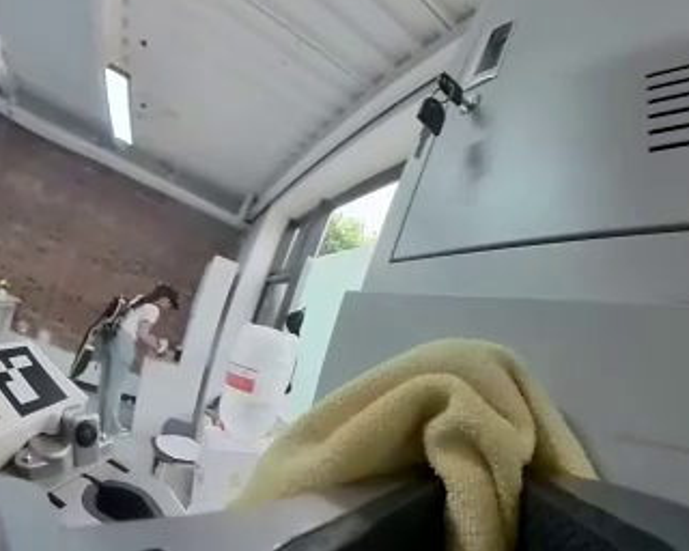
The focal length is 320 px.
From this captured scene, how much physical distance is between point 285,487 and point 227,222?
4910 millimetres

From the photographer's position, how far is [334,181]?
9.178 ft

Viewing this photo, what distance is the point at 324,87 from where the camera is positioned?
7.323ft

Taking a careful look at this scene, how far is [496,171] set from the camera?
183 millimetres

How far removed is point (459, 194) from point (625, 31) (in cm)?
16.0

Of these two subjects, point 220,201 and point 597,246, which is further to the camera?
point 220,201

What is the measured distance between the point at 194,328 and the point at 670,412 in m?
3.827

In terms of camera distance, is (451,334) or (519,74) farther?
(519,74)

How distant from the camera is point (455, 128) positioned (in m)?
0.250

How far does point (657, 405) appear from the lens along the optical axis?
62 millimetres

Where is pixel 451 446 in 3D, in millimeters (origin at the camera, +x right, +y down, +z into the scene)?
(27, 49, 82)

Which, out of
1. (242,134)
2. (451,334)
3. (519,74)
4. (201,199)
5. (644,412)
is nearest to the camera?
(644,412)

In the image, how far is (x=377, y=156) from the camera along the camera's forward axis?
86.64 inches

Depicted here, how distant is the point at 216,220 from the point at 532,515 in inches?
196.35

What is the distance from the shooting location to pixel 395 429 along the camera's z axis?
3.57 inches

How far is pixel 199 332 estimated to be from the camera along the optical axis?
349.6 cm

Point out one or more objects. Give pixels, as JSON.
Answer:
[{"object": "bare brick wall", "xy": [48, 220]}]

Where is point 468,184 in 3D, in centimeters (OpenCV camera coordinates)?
(7.8, -6.2, 20.2)
